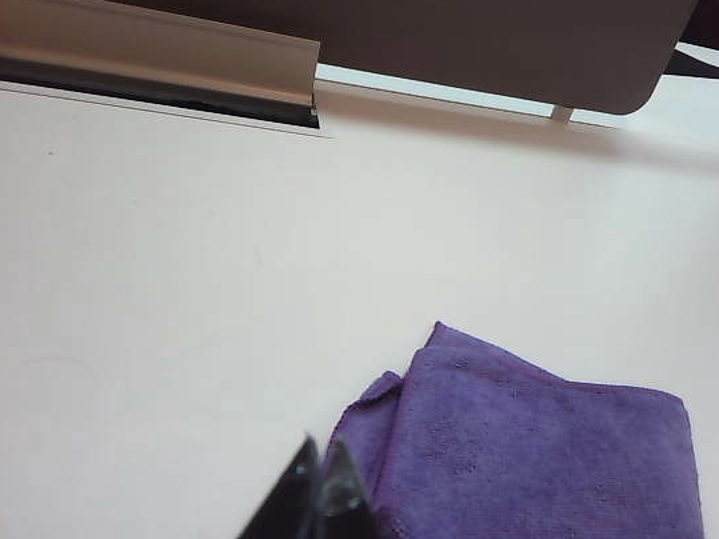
**Exercise: find the lateral displacement from the fingertips to the cloth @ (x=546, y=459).**
82 millimeters right

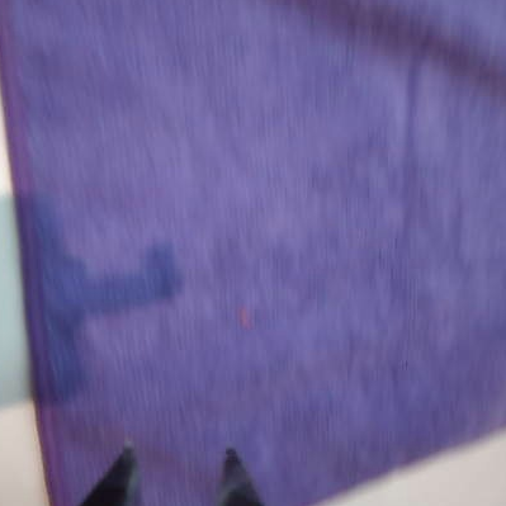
**Exercise: find the lateral displacement from the fingertips to the cloth @ (x=327, y=187).**
42 millimeters right

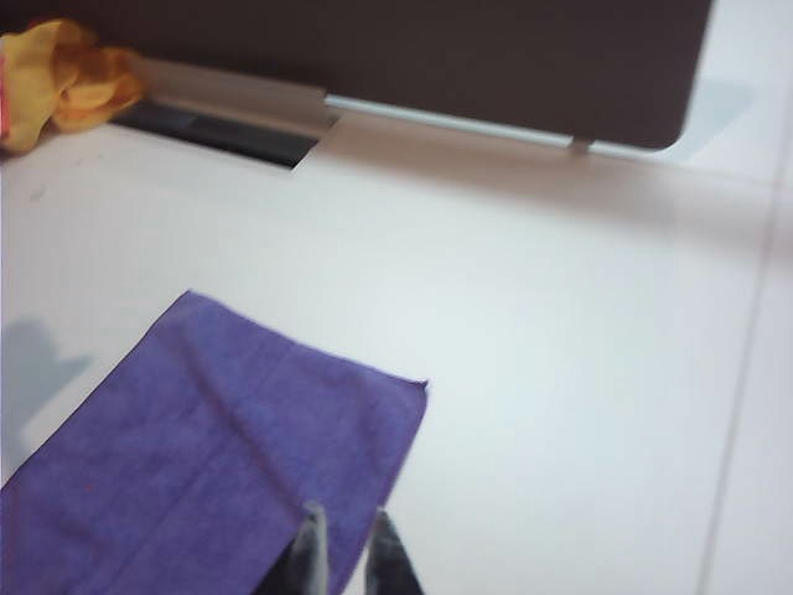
**Exercise: find the lateral displacement from the fingertips to the cloth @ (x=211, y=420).**
163 millimeters left

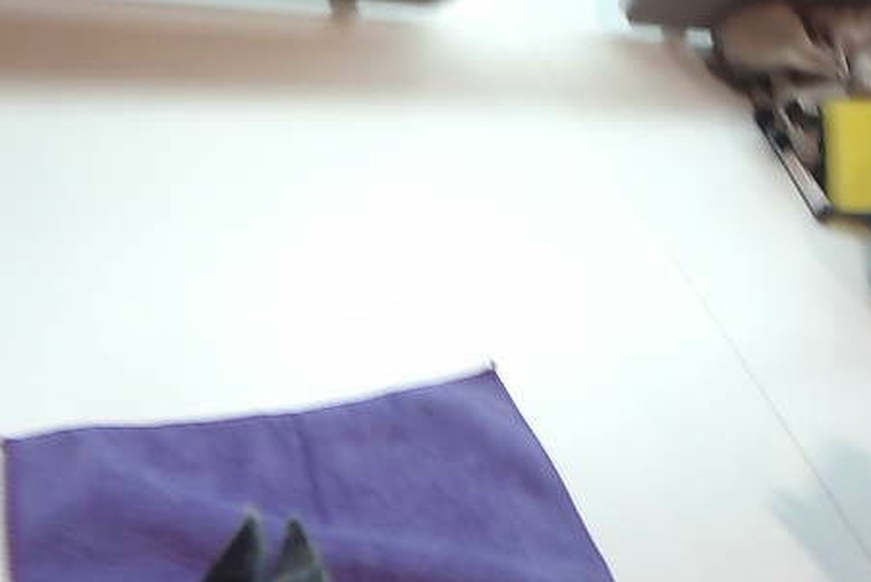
**Exercise: find the lateral displacement from the fingertips to the cloth @ (x=379, y=492).**
19 millimeters right

